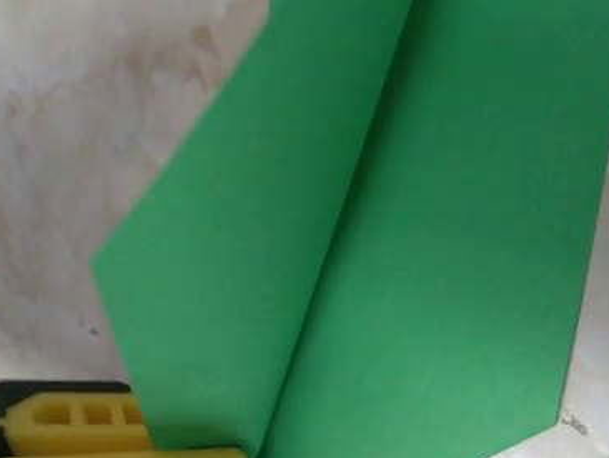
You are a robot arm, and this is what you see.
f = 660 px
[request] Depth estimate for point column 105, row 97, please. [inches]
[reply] 9.5
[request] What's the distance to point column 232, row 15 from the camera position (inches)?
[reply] 7.6
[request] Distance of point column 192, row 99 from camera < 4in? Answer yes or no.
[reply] No.
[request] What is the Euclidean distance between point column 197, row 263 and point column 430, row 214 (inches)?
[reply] 2.1
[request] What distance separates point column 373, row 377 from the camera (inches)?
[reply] 6.4
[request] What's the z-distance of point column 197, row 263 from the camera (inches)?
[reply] 5.3
